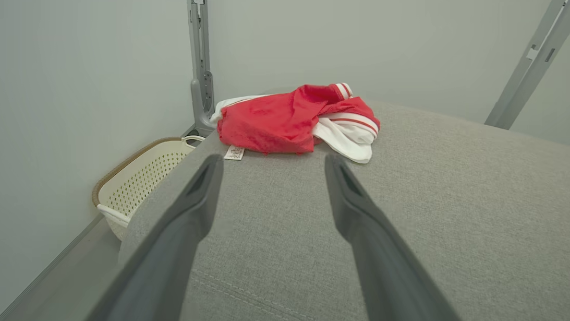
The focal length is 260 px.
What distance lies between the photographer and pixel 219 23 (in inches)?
33.67

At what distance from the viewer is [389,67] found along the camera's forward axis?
0.793m

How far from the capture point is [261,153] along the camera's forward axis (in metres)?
0.363

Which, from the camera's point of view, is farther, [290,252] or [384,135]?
[384,135]

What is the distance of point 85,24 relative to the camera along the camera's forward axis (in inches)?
16.71

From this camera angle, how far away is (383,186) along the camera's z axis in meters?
0.327

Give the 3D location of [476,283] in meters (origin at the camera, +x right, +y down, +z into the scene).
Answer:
(0.179, 0.115, 0.249)

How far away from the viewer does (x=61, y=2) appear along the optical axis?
372 millimetres

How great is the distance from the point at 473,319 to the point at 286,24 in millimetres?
828

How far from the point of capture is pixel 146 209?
29.4 centimetres

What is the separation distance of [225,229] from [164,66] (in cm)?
60.4

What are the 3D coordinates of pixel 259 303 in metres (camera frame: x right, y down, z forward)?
(-0.023, 0.130, 0.234)

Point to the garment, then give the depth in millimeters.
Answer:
[292, 120], 373 millimeters

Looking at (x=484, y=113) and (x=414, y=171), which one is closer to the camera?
(x=414, y=171)

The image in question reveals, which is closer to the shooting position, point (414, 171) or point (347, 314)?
point (347, 314)

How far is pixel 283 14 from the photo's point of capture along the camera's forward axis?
788mm

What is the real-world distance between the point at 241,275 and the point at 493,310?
227mm

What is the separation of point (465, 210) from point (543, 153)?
26.5cm
